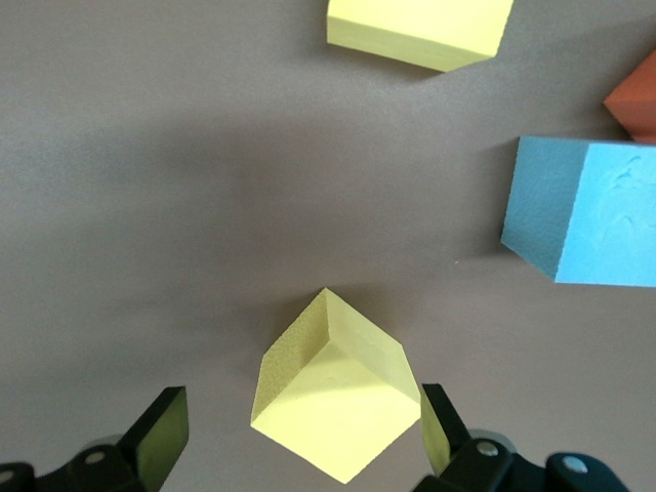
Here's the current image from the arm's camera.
Operator: Say someone nudges the light blue block seen at x=581, y=204 straight away from the middle of the picture. Would it slide right or left?
Robot: Right
Operator: Does nudging the light blue block seen at x=581, y=204 on its right side, as the camera sees it, move it farther or closer, relative to the yellow block seen at x=338, y=394?
Robot: Closer
